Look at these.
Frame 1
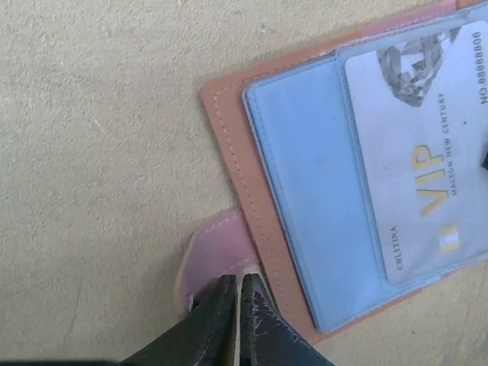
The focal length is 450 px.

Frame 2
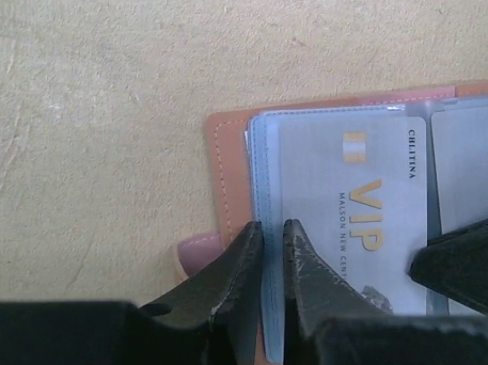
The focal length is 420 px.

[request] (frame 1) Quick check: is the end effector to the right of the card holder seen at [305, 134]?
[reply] no
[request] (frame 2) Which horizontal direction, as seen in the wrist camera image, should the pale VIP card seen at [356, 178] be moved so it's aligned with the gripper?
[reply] left
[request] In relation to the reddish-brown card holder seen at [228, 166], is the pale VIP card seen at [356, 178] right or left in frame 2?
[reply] right
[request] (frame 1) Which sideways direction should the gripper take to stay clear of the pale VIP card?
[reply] left
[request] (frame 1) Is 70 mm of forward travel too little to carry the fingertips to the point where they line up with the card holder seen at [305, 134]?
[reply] no
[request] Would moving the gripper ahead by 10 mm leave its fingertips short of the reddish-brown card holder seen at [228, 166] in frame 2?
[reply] yes
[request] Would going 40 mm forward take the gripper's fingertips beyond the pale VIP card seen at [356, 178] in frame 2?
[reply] yes
